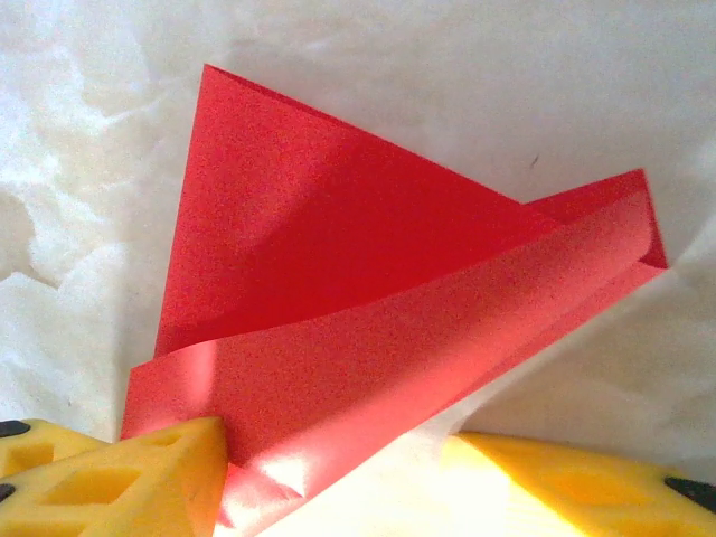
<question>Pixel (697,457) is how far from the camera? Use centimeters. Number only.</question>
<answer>7.0</answer>
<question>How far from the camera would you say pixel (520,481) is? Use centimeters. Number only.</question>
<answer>7.5</answer>
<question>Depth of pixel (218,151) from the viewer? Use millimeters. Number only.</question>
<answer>86</answer>
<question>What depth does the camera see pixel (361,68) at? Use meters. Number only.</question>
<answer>0.072</answer>
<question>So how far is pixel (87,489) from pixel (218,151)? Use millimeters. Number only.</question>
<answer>63</answer>
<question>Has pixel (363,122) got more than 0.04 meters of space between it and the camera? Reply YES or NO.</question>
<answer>YES.</answer>
